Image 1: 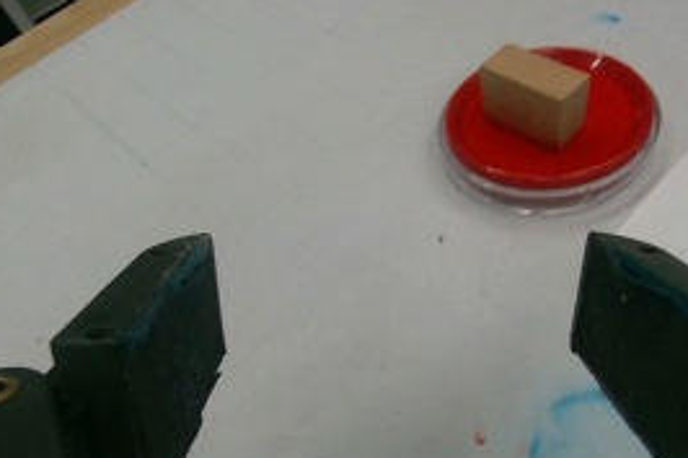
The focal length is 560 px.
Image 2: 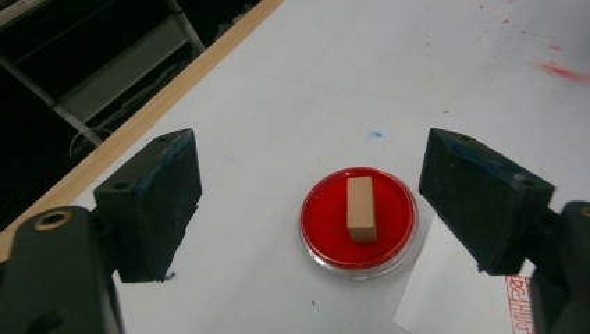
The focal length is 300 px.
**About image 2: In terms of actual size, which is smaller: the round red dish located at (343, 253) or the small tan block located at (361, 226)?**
the small tan block

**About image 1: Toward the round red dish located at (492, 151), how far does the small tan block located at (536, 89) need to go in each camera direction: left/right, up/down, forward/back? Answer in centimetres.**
left 1.0 cm; down 1.5 cm; forward 2.1 cm

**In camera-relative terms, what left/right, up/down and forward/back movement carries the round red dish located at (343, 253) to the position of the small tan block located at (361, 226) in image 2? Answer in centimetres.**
right 0.7 cm; up 2.1 cm; back 1.8 cm

